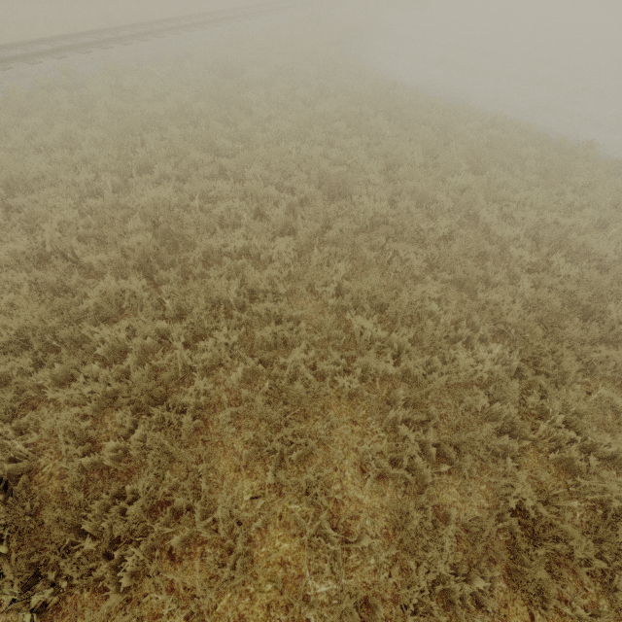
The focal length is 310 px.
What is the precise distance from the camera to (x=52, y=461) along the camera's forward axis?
366 centimetres

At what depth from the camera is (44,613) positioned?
2.81m

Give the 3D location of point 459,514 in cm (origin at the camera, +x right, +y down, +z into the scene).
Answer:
(170, 233, 357)

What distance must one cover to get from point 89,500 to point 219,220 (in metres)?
5.32

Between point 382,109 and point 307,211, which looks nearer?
point 307,211

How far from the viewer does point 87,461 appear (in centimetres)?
349

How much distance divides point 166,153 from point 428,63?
1702 centimetres

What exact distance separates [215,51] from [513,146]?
44.3ft

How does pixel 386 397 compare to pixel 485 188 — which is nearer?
pixel 386 397

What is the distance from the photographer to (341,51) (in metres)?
17.8

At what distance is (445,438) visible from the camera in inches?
162

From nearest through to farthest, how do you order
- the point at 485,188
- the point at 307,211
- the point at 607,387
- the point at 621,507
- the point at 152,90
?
1. the point at 621,507
2. the point at 607,387
3. the point at 307,211
4. the point at 485,188
5. the point at 152,90

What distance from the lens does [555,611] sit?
3086 millimetres

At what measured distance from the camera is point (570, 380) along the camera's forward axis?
4.36m

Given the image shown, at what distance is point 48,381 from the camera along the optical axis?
3957 millimetres

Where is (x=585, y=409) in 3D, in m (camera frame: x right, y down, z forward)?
(3.60, 1.29, 4.08)

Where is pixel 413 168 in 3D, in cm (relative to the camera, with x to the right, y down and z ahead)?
(253, -351, 767)

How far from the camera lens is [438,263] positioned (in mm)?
6102

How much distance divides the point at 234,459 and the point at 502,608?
313 cm

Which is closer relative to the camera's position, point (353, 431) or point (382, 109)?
point (353, 431)

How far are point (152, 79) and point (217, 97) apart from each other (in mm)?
2536

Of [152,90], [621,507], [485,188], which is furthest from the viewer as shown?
[152,90]
